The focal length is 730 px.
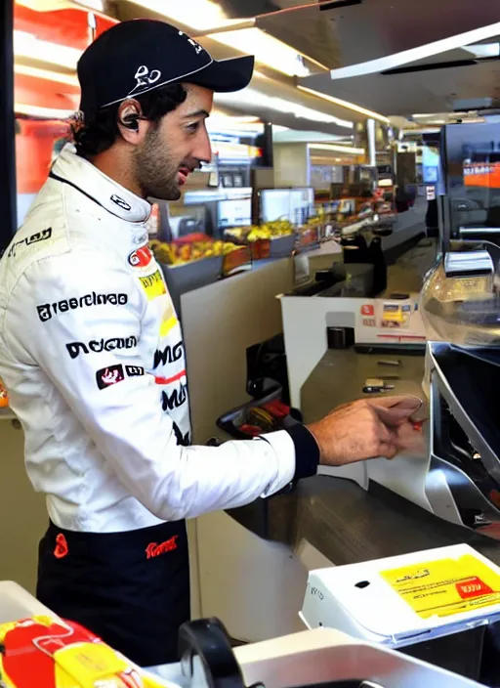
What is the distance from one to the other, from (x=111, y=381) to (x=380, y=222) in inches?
126

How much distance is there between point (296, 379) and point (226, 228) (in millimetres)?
1685

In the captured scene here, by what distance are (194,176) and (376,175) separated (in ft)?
5.69

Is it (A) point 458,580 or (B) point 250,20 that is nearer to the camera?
(A) point 458,580

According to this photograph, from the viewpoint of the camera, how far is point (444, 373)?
1.12m

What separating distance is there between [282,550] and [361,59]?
3.63ft

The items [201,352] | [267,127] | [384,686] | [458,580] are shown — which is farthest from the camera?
[267,127]

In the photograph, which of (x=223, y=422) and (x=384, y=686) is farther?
(x=223, y=422)

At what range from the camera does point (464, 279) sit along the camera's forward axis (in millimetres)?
1686

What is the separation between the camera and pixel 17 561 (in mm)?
2287

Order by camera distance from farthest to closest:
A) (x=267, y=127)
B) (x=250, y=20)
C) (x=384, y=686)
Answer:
(x=267, y=127)
(x=250, y=20)
(x=384, y=686)

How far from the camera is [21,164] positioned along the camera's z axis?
265 cm

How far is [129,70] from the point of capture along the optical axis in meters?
1.06

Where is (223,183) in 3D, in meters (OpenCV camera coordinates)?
(-0.13, -0.77, 3.51)

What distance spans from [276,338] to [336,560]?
124 centimetres

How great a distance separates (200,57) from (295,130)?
320cm

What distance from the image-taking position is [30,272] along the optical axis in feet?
3.22

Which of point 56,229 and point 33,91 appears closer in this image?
point 56,229

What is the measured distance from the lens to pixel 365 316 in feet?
6.38

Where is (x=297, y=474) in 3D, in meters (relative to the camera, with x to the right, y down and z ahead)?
(0.07, 0.19, 1.05)

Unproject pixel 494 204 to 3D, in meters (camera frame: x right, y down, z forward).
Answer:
(0.58, -0.33, 1.75)

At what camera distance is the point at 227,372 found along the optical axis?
2.45 metres

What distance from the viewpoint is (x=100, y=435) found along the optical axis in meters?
0.96
